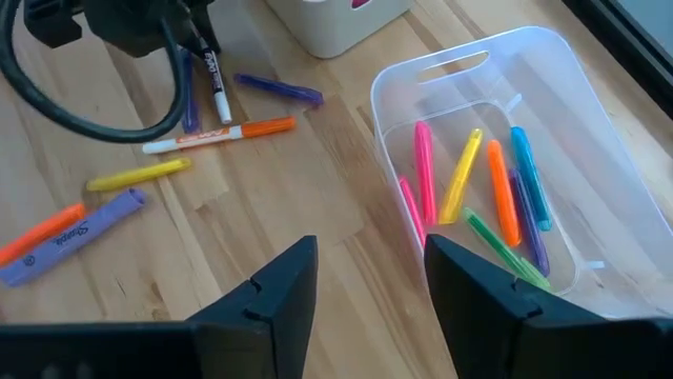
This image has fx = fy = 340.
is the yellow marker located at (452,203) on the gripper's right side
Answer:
yep
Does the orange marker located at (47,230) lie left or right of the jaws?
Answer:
Easy: left.
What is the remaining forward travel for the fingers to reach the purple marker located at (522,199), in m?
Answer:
0.160 m in the pointing direction.
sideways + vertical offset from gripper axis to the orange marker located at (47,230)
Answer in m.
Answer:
Aligning the claw with the orange marker located at (47,230) in the gripper frame takes 0.257 m left and 0.075 m down.
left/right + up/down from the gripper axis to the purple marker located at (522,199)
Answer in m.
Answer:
In the end effector's frame, pointing the fingers straight at the purple marker located at (522,199) calls for a shift of 0.135 m right and 0.048 m down.
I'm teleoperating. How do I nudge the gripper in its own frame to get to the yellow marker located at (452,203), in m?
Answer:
You'd move 0.078 m right, 0.051 m down and 0.159 m forward.
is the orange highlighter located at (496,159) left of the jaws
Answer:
nope
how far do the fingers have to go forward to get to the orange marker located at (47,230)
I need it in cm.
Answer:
Looks like 15.6 cm.
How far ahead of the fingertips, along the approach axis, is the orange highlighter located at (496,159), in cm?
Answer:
Approx. 17.7 cm.
